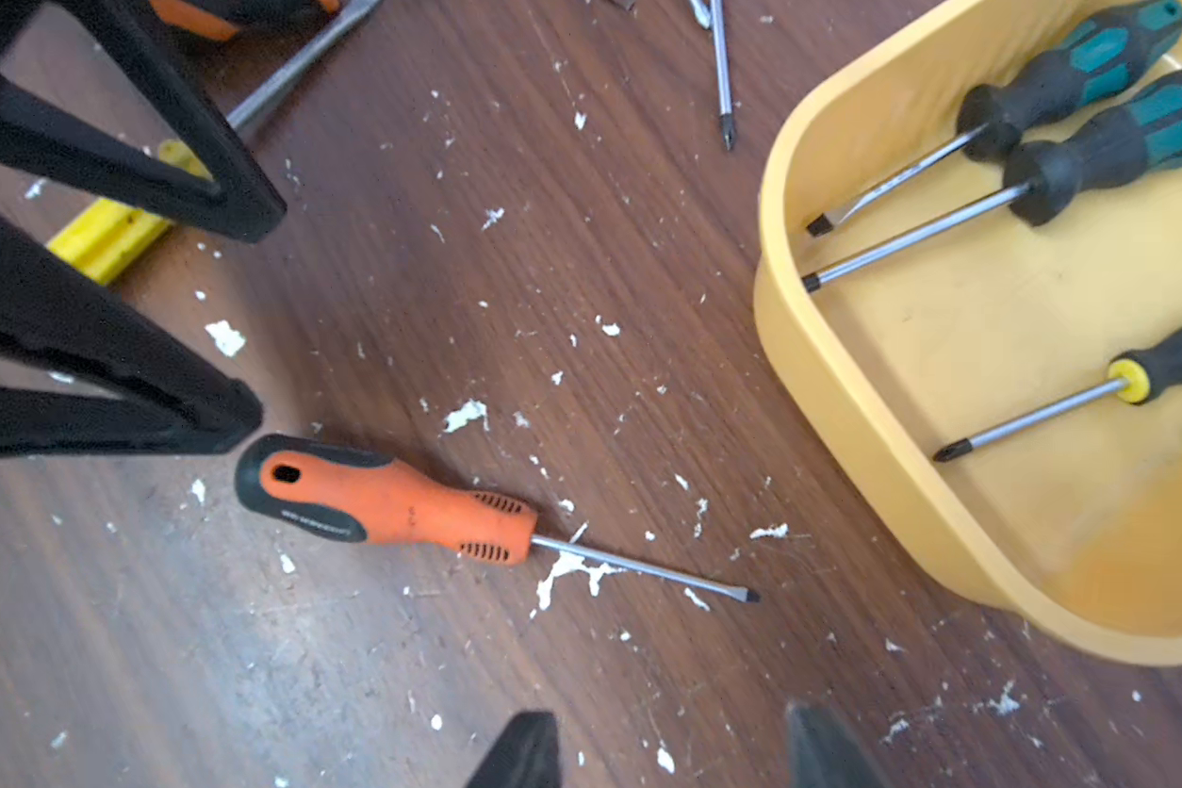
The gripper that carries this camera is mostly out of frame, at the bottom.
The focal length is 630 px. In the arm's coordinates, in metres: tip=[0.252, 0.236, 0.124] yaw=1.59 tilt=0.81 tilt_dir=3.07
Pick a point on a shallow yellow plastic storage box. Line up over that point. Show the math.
Shallow yellow plastic storage box: pixel (1150, 523)
Spot straight below the gripper: (635, 691)
Offset right in the picture ≈ 0.165 m
Offset up in the picture ≈ 0.049 m
Picture right, in the arm's axes = (cos(yaw), sin(yaw)) = (cos(1.59), sin(1.59)) = (-0.019, 1.000)
Picture up, in the arm's axes = (-sin(yaw), cos(yaw)) = (-1.000, -0.019)
Move = offset right * picture right + offset up * picture up = 0.165 * (-0.019, 1.000) + 0.049 * (-1.000, -0.019) = (-0.052, 0.164) m
Target = tip + move = (0.252, 0.236) + (-0.052, 0.164) = (0.200, 0.400) m
Distance to move = sqrt((-0.052)^2 + 0.164^2) = 0.172 m
Already lined up (within 0.02 m)? 0.172 >= 0.02, so no
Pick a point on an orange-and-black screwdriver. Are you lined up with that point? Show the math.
Orange-and-black screwdriver: pixel (352, 496)
Spot straight below the gripper: (635, 691)
Offset right in the picture ≈ -0.084 m
Offset up in the picture ≈ 0.050 m
Picture right, in the arm's axes = (cos(yaw), sin(yaw)) = (cos(1.59), sin(1.59)) = (-0.019, 1.000)
Picture up, in the arm's axes = (-sin(yaw), cos(yaw)) = (-1.000, -0.019)
Move = offset right * picture right + offset up * picture up = -0.084 * (-0.019, 1.000) + 0.050 * (-1.000, -0.019) = (-0.048, -0.085) m
Target = tip + move = (0.252, 0.236) + (-0.048, -0.085) = (0.204, 0.151) m
Distance to move = sqrt((-0.048)^2 + (-0.085)^2) = 0.098 m
Lined up (within 0.02 m)? 0.098 >= 0.02, so no
